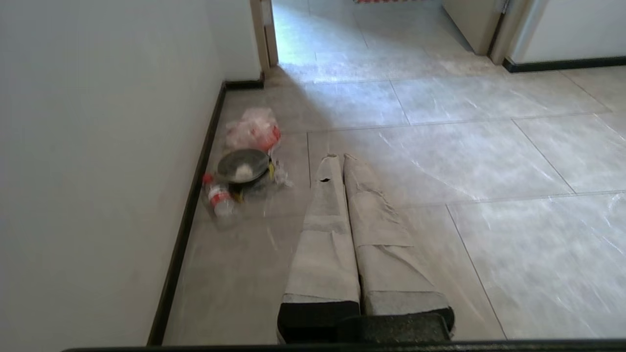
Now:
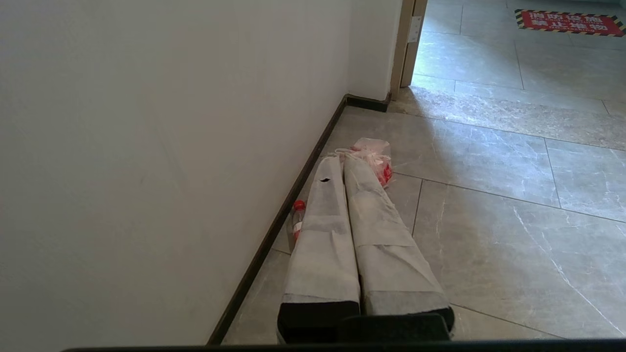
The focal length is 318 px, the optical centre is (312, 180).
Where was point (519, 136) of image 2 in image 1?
[371, 83]
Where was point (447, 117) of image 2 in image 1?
[315, 81]
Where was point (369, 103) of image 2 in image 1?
[246, 85]
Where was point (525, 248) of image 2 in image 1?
[392, 158]
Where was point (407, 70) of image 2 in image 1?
[272, 49]
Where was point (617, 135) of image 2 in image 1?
[435, 67]
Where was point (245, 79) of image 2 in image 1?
[123, 63]
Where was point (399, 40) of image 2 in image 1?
[256, 24]
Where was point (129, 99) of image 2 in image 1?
[24, 73]
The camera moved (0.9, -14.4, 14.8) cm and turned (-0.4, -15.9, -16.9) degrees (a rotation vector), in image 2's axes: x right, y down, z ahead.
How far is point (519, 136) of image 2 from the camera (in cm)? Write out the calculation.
In image 1: (371, 83)
Lens distortion: small
Corrected for the turn = (371, 83) rotated by (0.4, 15.9, 16.9) degrees = (499, 107)
Parallax in y = 107 - 136 = -29 px
Pixels from centre = 107 - 180 = -73 px
Depth = (focal length * move down - pixels from centre * move ahead) / parallax = (318 * (-14.4) - (-73) * 14.8) / (-29) = (-4579.2 - (-1080.4)) / (-29) = -3498.8 / (-29) = 120.6 cm
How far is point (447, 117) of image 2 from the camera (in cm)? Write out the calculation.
In image 1: (315, 81)
Lens distortion: small
Corrected for the turn = (315, 81) rotated by (0.4, 15.9, 16.9) degrees = (436, 92)
Parallax in y = 92 - 117 = -25 px
Pixels from centre = 92 - 180 = -88 px
Depth = (focal length * move down - pixels from centre * move ahead) / parallax = (318 * (-14.4) - (-88) * 14.8) / (-25) = (-4579.2 - (-1302.4)) / (-25) = -3276.8 / (-25) = 131.1 cm
